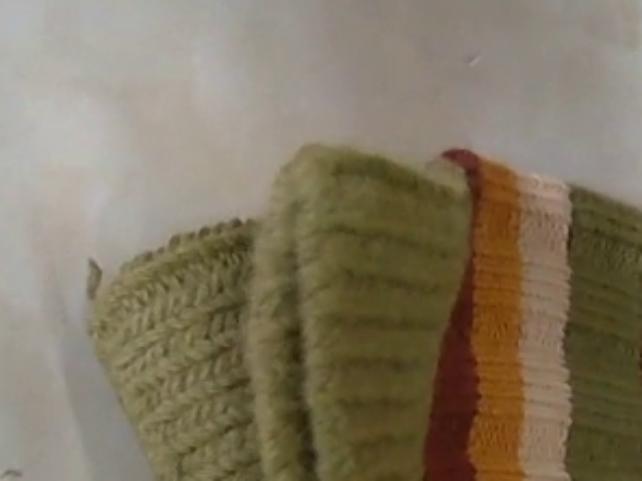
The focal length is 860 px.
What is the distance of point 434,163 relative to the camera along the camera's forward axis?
122mm

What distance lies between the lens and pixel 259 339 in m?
0.07

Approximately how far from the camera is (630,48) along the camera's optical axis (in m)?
0.15

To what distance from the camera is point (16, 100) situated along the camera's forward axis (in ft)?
0.32

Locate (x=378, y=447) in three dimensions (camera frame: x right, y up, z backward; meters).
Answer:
(0.005, -0.018, -0.075)

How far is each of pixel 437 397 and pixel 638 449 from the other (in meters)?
0.04

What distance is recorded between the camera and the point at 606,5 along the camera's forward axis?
14.9 centimetres

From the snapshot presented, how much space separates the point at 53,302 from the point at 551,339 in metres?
0.07

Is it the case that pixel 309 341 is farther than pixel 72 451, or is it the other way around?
pixel 72 451

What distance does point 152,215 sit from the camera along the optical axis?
0.336 feet

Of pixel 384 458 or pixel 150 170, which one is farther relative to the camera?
pixel 150 170

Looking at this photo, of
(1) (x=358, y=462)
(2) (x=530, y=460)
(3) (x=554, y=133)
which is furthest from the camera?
(3) (x=554, y=133)

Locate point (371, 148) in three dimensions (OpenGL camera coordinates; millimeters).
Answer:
(7, 12, -120)

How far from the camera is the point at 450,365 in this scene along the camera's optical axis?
110 mm

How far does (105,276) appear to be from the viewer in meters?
0.10

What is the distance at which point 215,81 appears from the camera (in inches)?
4.34

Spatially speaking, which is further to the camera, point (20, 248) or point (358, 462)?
point (20, 248)

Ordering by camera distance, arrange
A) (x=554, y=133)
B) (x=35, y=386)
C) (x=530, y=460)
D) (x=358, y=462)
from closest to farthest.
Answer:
1. (x=358, y=462)
2. (x=35, y=386)
3. (x=530, y=460)
4. (x=554, y=133)

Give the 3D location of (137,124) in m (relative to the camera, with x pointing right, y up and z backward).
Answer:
(-0.022, 0.014, -0.104)

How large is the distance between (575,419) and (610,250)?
0.085ft

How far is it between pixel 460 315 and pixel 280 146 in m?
0.03
